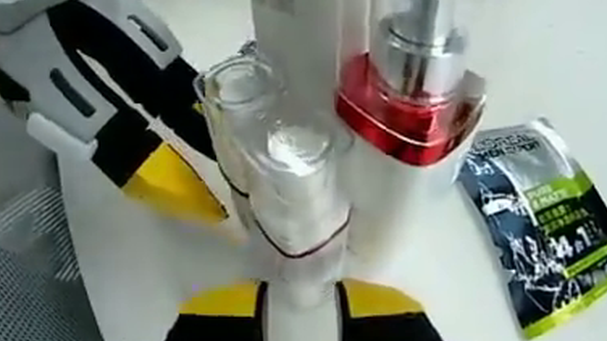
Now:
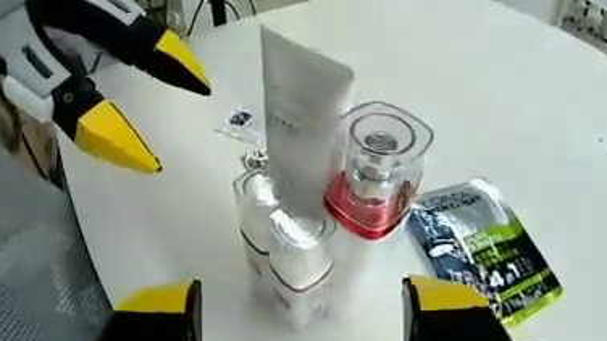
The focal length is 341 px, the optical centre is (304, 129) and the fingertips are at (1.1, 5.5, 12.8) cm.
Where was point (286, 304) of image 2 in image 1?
[283, 274]
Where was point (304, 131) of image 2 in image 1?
out of view
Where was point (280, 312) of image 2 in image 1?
[280, 283]
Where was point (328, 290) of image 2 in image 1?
[344, 252]
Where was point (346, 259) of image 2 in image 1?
[373, 203]
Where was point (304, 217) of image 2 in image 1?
[300, 128]
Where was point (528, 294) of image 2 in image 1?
[599, 268]
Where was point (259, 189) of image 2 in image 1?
[233, 88]
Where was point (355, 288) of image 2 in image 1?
[391, 244]
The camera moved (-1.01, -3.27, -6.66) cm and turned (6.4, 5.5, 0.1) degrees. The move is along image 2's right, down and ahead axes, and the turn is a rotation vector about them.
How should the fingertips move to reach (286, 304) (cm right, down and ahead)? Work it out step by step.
Match in image 1: (283, 274)
Lens distortion: large, but it mostly cancels out here
With the camera's turn undone = (283, 274) rotated by (-6.4, -5.5, -0.1) degrees = (248, 323)
Parallax in x = 248 - 286 = -38 px
Pixels from centre = 248 - 304 = -56 px
Depth = (focal length * move right - pixels from centre * move ahead) / parallax = (341 * (-1.01) - (-56) * (-6.66)) / (-38) = (-344.41 - 372.96) / (-38) = -717.37 / (-38) = 18.9 cm
Right of the camera ~ -1.1 cm
Down from the camera ~ 10.7 cm
Offset = (right, down, depth) - fingertips = (-1.1, 10.7, 18.9) - (1.1, 5.5, 12.8) = (-2.2, 5.2, 6.1) cm
Between the fingers? no
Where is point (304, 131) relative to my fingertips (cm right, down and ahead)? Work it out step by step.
Match in image 1: out of view, so can't triangulate
Depth ~ 16.9 cm
Right of the camera = (x - centre x) * depth / focal length = (304 - 304) * 16.9 / 341 = 0.0 cm
Down from the camera = (y - centre y) * depth / focal length = (131 - 129) * 16.9 / 341 = 0.1 cm
Offset = (right, down, depth) - fingertips = (0.0, 0.1, 16.9) - (1.1, 5.5, 12.8) = (-1.1, -5.4, 4.1) cm
Between the fingers? no
